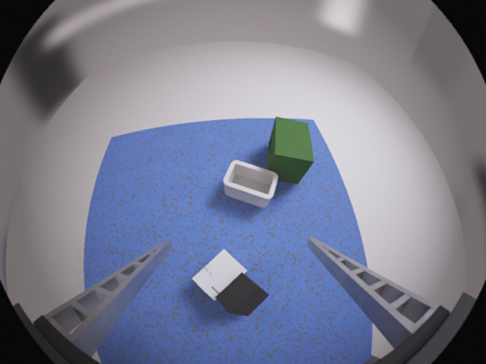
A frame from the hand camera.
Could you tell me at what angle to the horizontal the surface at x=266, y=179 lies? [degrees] 89
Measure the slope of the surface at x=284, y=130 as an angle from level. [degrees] 0
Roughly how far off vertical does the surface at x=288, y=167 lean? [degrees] 0
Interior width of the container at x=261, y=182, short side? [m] 0.04
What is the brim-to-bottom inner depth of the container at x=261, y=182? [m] 0.04
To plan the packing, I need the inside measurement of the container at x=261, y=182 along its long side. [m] 0.08
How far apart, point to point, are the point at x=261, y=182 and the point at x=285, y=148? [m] 0.10
